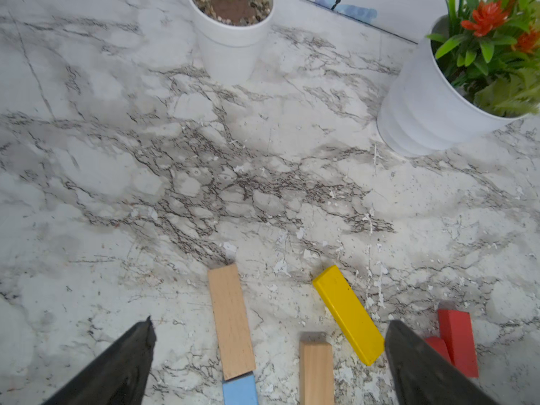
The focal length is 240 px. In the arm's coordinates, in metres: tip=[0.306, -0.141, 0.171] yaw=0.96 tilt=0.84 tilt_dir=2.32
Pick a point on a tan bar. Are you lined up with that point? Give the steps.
Tan bar: pixel (231, 319)
Where the gripper would land if lowered straight down: (229, 305)
Gap right in the image ≈ 0.002 m
Gap up in the image ≈ -0.012 m
Image right, in the arm's axes = (cos(yaw), sin(yaw)) = (cos(0.96), sin(0.96)) = (0.574, 0.819)
Image up, in the arm's axes = (-sin(yaw), cos(yaw)) = (-0.819, 0.574)
Move = gap right * image right + gap up * image up = 0.002 * (0.574, 0.819) + (-0.012) * (-0.819, 0.574) = (0.011, -0.005) m
Goal = tip + move = (0.306, -0.141) + (0.011, -0.005) = (0.317, -0.146) m
Length of the move = sqrt(0.011^2 + (-0.005)^2) = 0.012 m
Lined up (within 0.02 m)? 0.012 < 0.02, so yes
